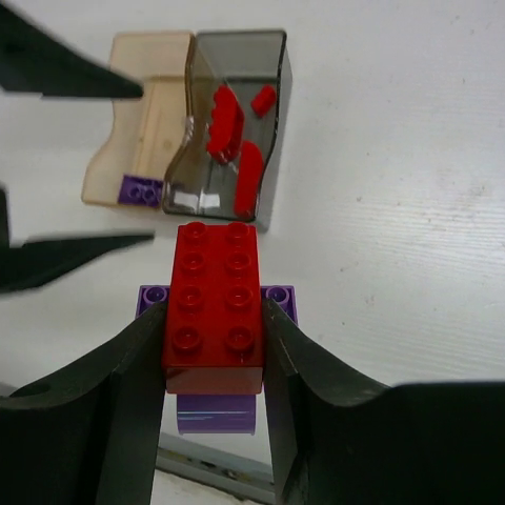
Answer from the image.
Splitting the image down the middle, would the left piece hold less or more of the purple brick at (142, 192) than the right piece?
more
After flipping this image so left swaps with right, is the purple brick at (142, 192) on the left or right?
right
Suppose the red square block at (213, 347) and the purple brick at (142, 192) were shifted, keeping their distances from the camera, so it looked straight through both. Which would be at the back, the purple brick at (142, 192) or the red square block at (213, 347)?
the purple brick
